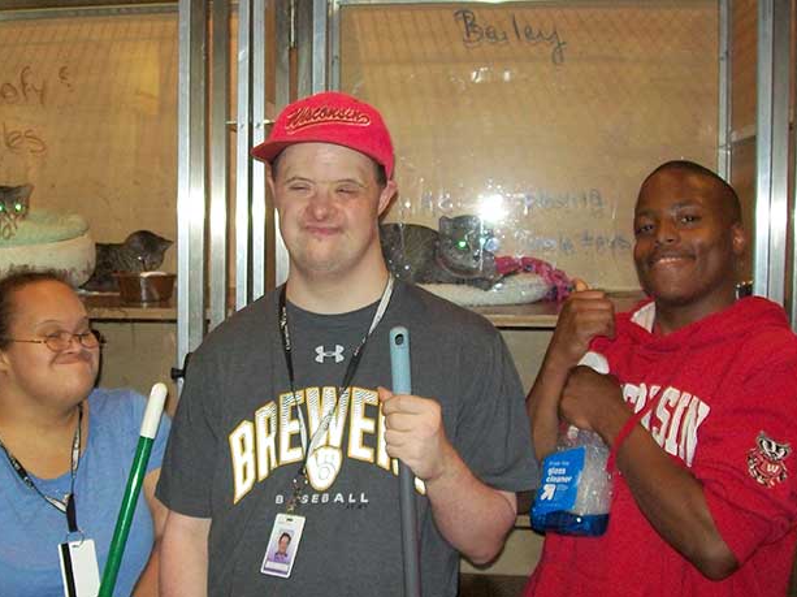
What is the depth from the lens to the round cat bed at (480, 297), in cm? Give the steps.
Opposite edges: (432, 293), (544, 280)
Real size across the line of sight ≈ 30.1 cm
Apparent size = √((544 - 432)² + (293 - 280)²) = 113 px
Focal length ≈ 1020 px
Distance = focal length × real size / apparent size = 1020 × 30.1 / 113 = 271.7 cm
